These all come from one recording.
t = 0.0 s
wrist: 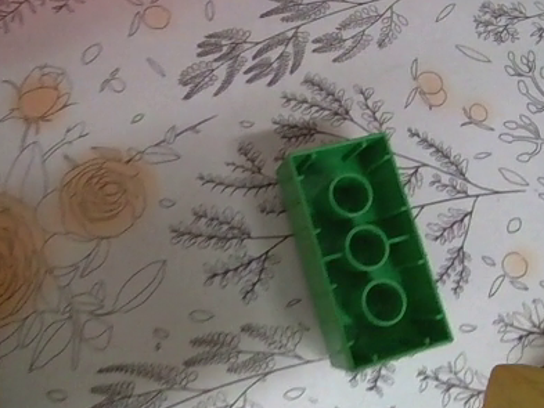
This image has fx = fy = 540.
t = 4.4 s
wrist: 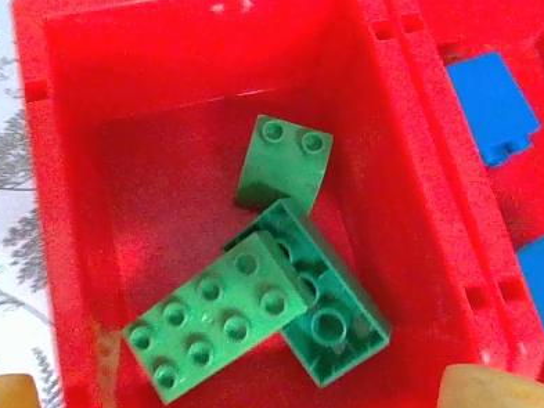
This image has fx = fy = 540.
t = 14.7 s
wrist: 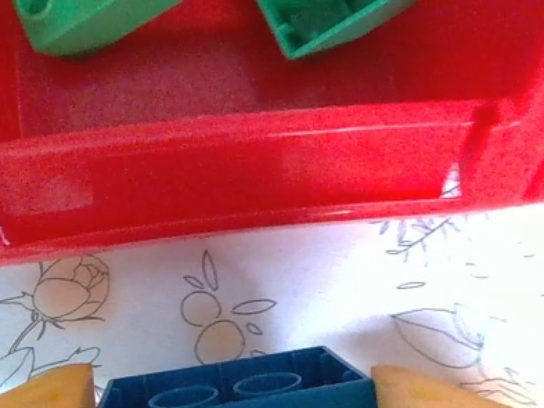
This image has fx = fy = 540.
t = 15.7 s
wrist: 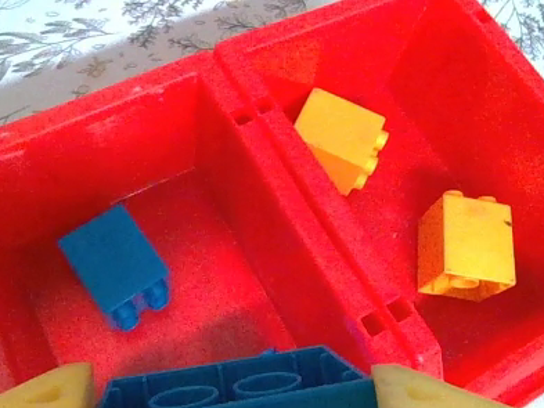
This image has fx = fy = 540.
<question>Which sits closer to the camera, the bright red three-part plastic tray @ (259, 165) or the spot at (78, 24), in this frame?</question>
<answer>the bright red three-part plastic tray @ (259, 165)</answer>
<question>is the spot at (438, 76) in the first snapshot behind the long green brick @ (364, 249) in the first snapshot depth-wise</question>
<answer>yes</answer>
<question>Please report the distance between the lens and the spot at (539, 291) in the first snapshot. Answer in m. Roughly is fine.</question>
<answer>0.19 meters</answer>
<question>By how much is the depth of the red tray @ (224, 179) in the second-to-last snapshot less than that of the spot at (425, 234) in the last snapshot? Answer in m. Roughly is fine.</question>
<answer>0.17 meters</answer>
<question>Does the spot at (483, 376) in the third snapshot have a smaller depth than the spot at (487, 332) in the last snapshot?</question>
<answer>yes</answer>
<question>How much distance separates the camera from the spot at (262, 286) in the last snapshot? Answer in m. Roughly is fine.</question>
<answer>0.26 meters</answer>
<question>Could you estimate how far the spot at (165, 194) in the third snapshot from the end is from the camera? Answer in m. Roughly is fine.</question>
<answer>0.23 meters</answer>
